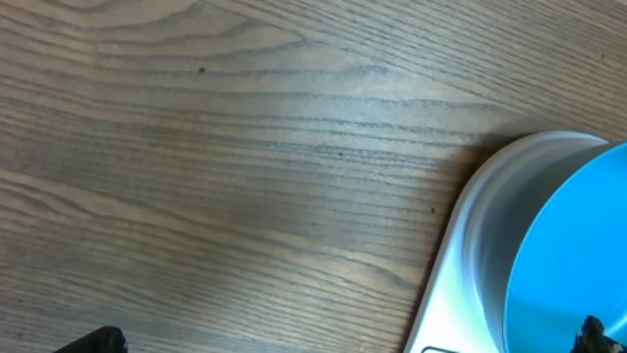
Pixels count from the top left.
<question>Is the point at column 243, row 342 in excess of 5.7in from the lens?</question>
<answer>yep</answer>
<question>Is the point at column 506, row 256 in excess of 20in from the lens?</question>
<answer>nope</answer>
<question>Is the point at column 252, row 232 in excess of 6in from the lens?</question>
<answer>yep</answer>
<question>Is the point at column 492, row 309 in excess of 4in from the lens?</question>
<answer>yep</answer>
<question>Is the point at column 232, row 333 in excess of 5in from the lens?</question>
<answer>yep</answer>
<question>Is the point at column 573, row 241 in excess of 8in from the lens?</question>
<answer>yep</answer>
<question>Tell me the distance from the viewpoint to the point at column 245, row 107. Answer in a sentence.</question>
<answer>The camera is 11.2in from the point at column 245, row 107.</answer>
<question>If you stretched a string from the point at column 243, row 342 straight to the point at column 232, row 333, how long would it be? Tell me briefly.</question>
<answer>Best guess: 0.4in.</answer>
